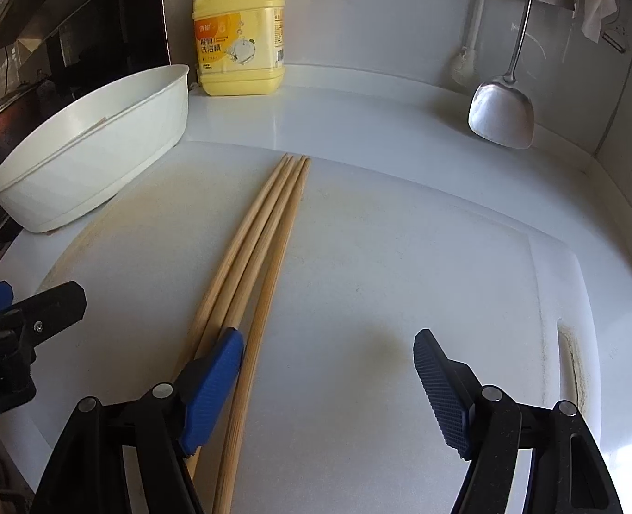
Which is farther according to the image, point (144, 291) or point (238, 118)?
point (238, 118)

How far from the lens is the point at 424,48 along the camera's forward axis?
0.317m

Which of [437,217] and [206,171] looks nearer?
[437,217]

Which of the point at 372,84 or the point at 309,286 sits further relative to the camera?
the point at 372,84

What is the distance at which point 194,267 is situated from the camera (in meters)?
0.154

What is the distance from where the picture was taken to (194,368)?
8.6cm

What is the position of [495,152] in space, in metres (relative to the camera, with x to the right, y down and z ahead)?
(0.223, -0.134, 0.289)

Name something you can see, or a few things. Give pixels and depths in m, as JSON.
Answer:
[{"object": "yellow detergent jug", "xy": [239, 40], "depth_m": 0.311}, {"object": "metal spatula", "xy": [501, 109], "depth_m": 0.270}, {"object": "loose chopsticks", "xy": [258, 257], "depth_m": 0.156}]

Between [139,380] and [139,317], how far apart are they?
0.119ft

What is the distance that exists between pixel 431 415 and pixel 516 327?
75mm

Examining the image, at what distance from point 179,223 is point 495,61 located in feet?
1.475

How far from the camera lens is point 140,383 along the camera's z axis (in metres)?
0.108

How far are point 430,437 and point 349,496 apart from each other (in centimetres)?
4.2

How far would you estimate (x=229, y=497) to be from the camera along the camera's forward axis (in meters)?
0.078

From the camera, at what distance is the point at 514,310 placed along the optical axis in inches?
5.36

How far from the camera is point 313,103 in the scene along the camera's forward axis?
350 mm

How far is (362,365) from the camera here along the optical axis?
0.119m

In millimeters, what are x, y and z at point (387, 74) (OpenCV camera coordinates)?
(107, -283, 365)
